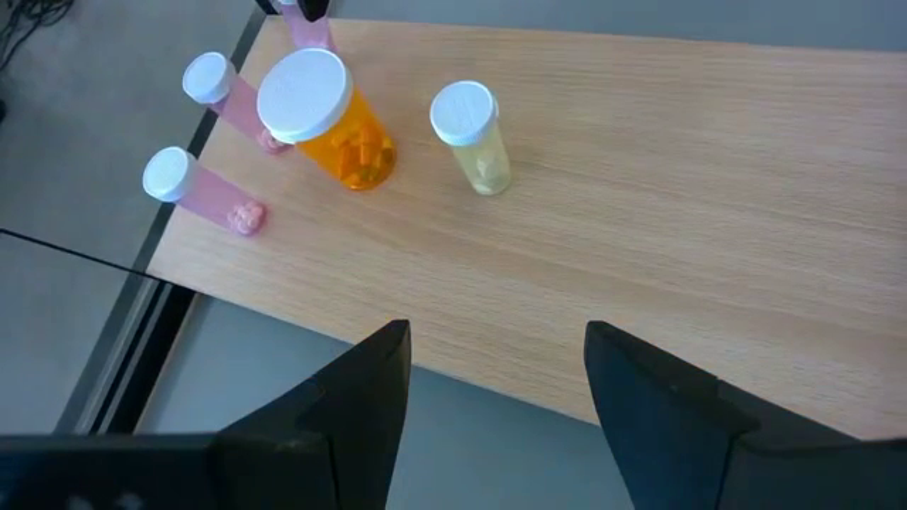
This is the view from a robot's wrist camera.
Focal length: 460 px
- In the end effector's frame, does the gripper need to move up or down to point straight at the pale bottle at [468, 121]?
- For pointing at the pale bottle at [468, 121], the required vertical shift in the tool frame is up.
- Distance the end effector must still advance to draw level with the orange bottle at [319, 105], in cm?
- The orange bottle at [319, 105] is 11.1 centimetres ahead.
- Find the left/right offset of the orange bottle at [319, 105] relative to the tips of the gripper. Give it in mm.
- Roughly 70 millimetres to the left for the orange bottle at [319, 105].
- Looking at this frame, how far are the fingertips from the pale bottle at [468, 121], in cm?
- The gap is 10.2 centimetres.
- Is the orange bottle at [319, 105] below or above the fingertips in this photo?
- In the photo, the orange bottle at [319, 105] is above the fingertips.
